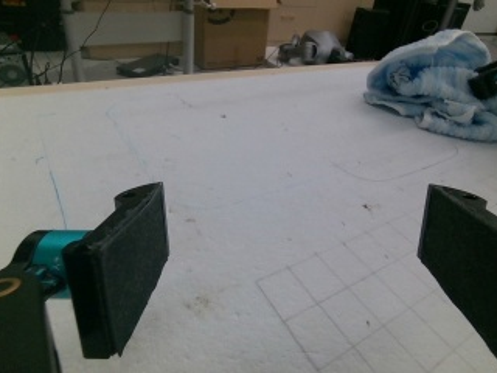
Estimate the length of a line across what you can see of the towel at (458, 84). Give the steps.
Real span ≈ 9.9 cm
Endpoints: (436, 132), (479, 41)
Span in pixels = sqrt((479 - 436)^2 + (132 - 41)^2) = 101 px
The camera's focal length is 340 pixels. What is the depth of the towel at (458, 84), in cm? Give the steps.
Depth = focal length * real span / span in pixels = 340 * 9.9 / 101 = 33.3 cm
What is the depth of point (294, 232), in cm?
19.6
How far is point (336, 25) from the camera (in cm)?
282.1
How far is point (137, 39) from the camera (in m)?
1.71
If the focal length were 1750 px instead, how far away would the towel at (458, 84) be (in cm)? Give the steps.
Depth = focal length * real span / span in pixels = 1750 * 9.9 / 101 = 171.5 cm
